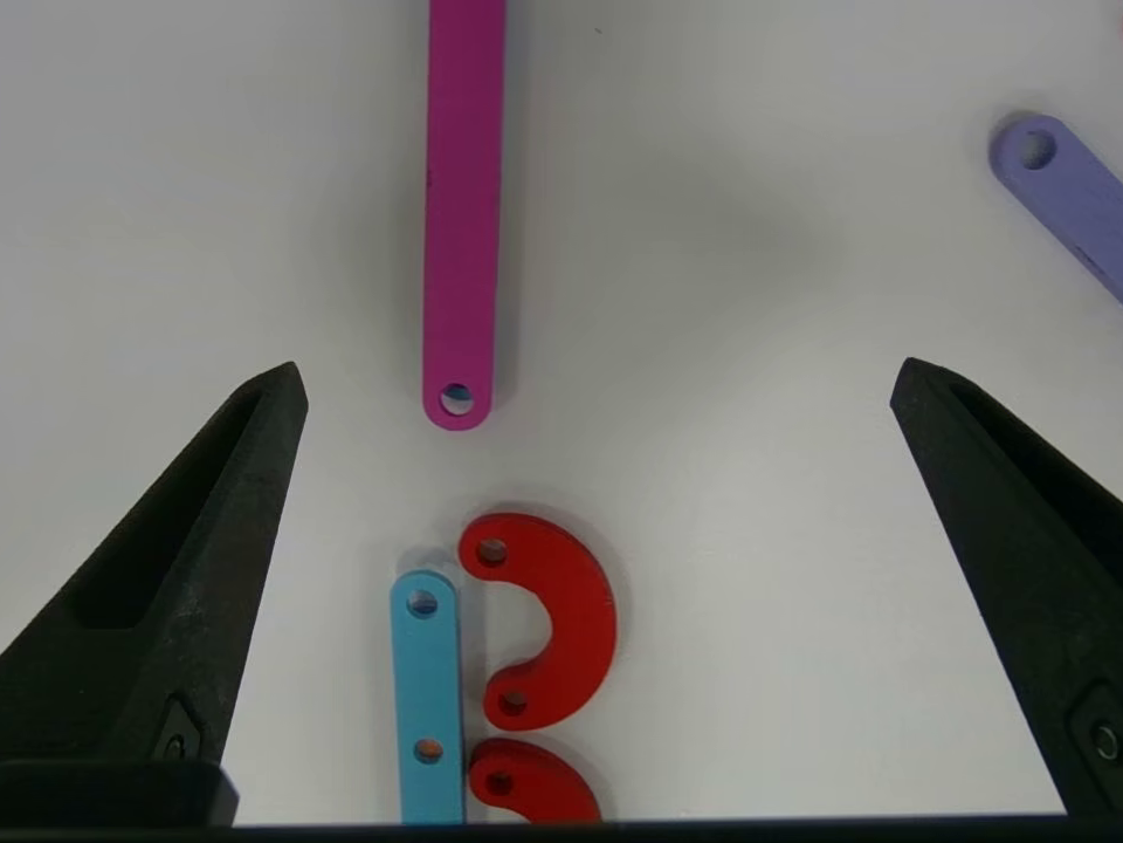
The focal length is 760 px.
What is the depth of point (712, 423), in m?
0.224
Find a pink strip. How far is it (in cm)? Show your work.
Position in the image: (463, 211)
Endpoints: (425, 214), (500, 215)
Size in pixels = sqrt((500 - 425)**2 + (215 - 214)**2) = 75 px
True size ~ 2.0 cm
Distance from the camera = focal length * true size / size in pixels = 760 * 2.0 / 75 = 20.3 cm
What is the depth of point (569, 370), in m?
0.224
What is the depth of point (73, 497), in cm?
24.4
